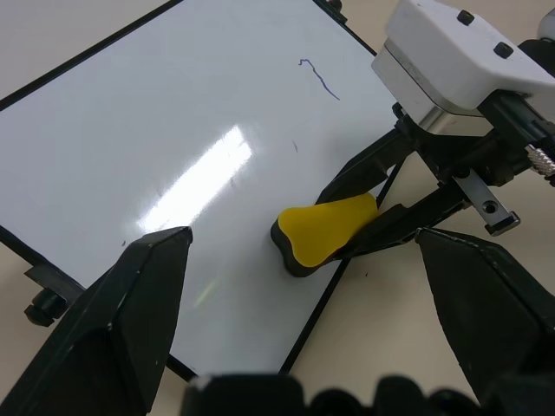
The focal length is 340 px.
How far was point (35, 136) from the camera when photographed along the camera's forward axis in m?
0.161

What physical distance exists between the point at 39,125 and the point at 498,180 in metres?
0.224

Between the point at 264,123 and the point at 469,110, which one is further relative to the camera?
the point at 264,123

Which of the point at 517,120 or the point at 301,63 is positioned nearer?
the point at 517,120

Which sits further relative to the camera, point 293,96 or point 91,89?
point 293,96

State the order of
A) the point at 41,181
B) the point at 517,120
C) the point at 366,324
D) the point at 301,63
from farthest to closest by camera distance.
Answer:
1. the point at 301,63
2. the point at 366,324
3. the point at 41,181
4. the point at 517,120

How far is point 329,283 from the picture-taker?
0.198 m

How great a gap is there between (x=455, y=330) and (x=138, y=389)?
72 millimetres

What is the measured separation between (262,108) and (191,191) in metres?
0.076

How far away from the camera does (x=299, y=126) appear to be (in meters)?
0.227

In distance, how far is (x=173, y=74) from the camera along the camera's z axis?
0.202 metres

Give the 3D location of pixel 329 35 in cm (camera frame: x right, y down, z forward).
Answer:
(4.2, -13.9, 26.9)

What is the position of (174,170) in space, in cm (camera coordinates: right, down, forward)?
(-5.5, -2.1, 18.4)

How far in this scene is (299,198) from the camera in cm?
20.7

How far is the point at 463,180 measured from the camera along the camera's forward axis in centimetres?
15.7

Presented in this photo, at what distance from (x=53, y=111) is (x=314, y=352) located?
0.602ft

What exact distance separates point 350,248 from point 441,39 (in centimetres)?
11.3

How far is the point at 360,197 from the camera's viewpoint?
21.5cm

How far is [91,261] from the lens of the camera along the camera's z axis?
0.150 meters

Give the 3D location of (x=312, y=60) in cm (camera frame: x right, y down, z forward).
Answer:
(2.6, -11.1, 25.3)

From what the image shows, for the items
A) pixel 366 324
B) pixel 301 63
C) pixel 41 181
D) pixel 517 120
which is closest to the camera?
pixel 517 120

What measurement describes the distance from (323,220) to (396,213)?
4.0cm

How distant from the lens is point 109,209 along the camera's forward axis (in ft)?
0.533
